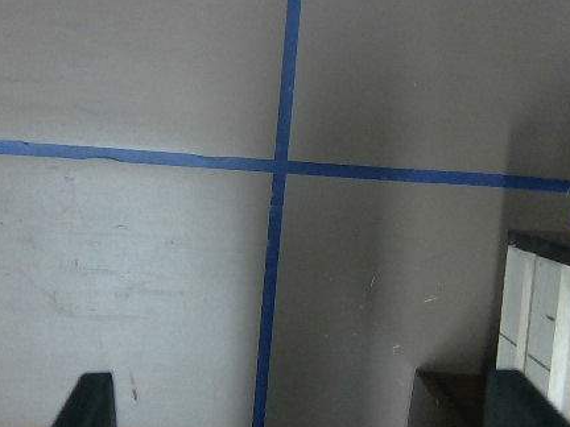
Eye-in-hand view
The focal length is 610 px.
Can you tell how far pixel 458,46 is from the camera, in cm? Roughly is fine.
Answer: 44 centimetres
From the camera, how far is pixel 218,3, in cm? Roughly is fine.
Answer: 42 centimetres
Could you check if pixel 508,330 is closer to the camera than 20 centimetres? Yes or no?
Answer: no
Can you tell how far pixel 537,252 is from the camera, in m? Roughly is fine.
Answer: 0.37 metres
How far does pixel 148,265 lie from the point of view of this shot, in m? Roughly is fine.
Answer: 0.44 metres
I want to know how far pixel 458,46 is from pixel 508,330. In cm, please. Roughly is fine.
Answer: 20 centimetres
